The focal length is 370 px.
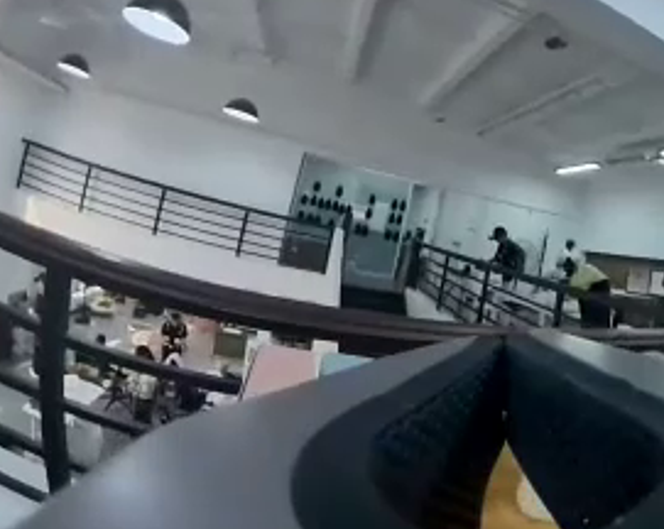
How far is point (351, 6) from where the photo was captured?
3811 millimetres

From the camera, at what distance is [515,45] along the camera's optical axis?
3.31 m

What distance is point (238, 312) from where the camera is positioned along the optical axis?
0.96 metres

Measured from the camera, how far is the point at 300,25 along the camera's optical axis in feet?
15.11

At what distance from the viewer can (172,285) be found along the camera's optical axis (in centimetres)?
95.8

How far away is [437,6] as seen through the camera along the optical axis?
3.29 m

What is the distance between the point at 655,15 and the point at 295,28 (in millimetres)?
4914

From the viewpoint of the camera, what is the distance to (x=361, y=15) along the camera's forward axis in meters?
3.87

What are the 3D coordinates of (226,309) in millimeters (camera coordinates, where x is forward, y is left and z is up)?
(957, 248, -109)

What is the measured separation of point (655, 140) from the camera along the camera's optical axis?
3.77 metres

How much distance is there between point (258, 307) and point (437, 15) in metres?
4.00

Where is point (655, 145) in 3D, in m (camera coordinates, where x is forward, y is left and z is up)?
(3.821, -4.649, 1.553)

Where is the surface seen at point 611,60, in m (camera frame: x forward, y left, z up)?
(2.786, -2.917, 2.170)

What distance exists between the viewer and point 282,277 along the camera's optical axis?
21.747 feet
